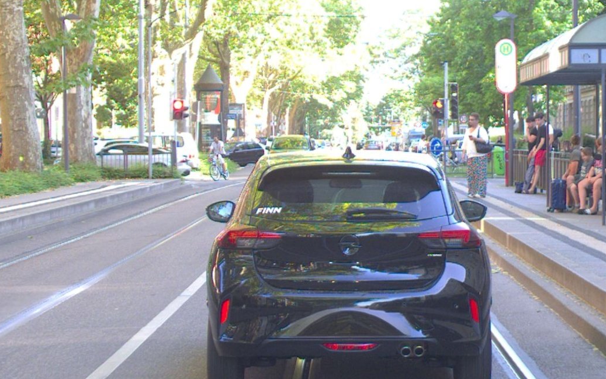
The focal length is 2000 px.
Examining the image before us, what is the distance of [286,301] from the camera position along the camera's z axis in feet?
36.3

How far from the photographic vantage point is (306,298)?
11.2 metres

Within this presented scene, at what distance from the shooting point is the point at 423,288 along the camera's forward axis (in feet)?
36.5

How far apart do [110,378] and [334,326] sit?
7.26ft

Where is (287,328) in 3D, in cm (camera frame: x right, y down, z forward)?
(-9, 77, 1114)

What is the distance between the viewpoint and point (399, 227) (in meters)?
11.2

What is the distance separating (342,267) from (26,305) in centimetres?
790

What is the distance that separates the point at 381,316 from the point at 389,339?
0.14m

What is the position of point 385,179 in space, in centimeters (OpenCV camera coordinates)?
(48, -6, 1159)

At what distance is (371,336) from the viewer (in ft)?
36.4

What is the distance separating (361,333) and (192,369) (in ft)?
8.42

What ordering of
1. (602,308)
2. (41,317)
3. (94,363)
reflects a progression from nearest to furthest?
1. (94,363)
2. (602,308)
3. (41,317)

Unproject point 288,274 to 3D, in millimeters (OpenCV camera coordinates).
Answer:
(-82, 470, 11217)

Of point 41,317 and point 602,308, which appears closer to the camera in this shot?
point 602,308

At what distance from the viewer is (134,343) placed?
14859mm

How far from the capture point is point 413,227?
11.2m

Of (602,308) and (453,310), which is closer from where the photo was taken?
(453,310)

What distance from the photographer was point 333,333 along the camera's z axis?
36.2 feet

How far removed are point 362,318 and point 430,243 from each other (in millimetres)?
592

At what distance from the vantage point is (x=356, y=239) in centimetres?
1122

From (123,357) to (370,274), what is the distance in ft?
11.0

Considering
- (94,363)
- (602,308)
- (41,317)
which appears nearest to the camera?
(94,363)

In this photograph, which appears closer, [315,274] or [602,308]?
[315,274]
